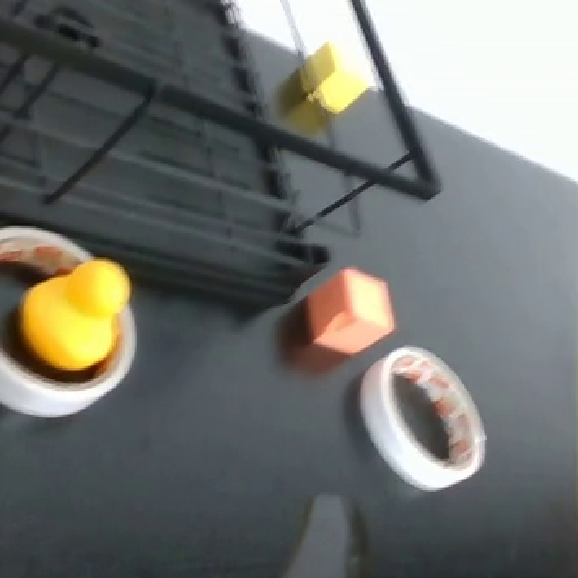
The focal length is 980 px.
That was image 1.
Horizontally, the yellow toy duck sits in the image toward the left.
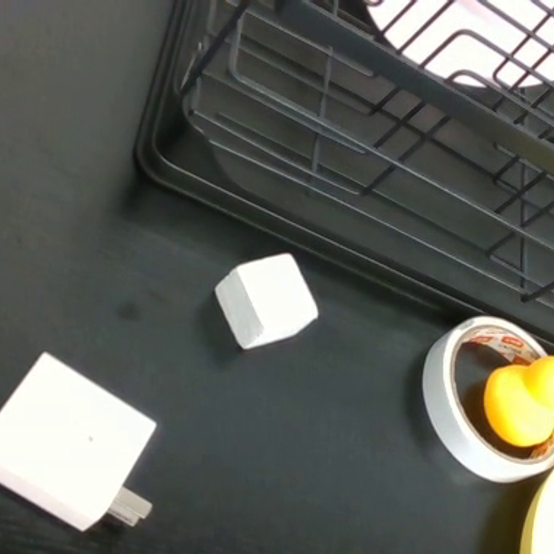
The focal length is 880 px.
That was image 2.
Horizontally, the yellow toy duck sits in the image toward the right.
